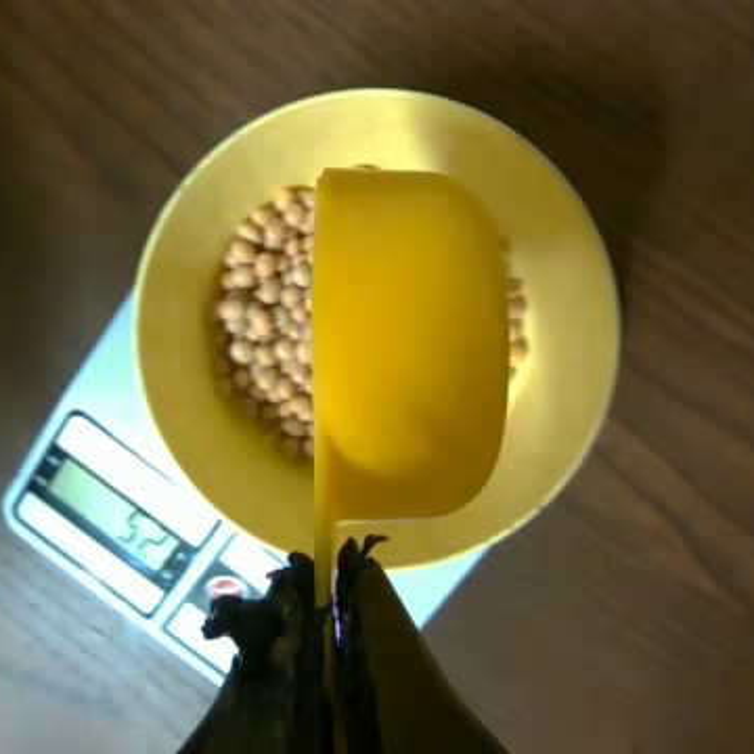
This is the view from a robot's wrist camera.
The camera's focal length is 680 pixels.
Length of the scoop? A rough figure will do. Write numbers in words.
two inches
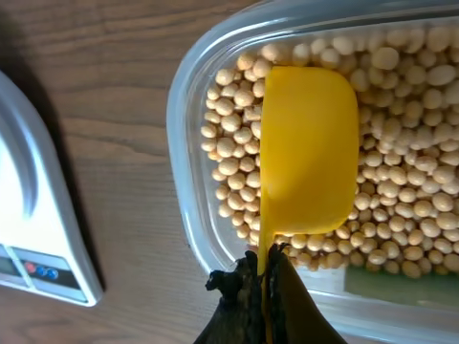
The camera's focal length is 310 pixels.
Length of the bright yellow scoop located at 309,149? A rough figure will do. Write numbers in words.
two inches
